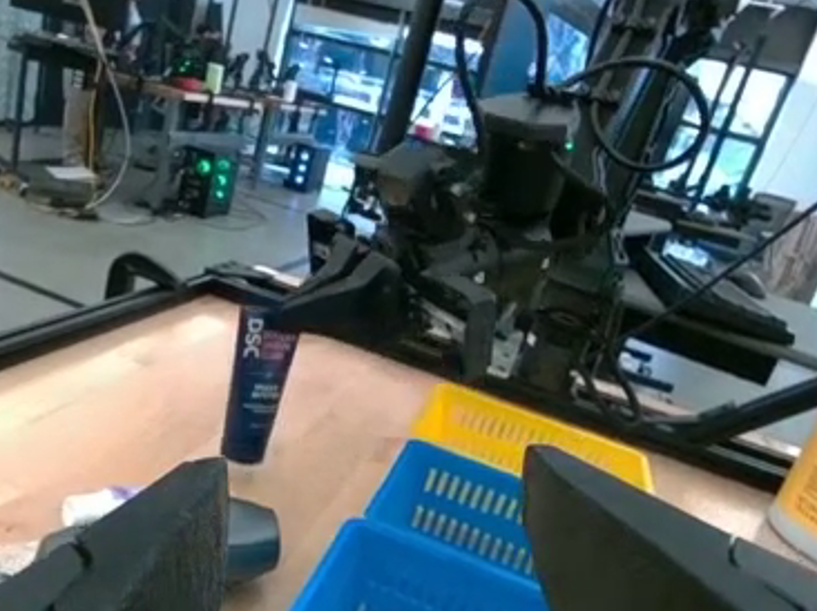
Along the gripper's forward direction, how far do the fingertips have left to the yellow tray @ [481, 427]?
38.4 centimetres

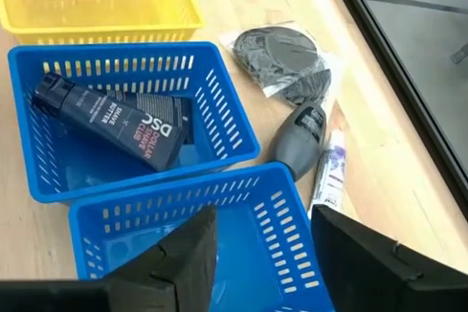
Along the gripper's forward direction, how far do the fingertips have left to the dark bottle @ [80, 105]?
11.2 centimetres

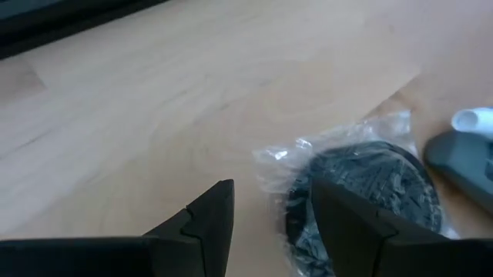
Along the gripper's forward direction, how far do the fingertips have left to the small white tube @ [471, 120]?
5.0 centimetres

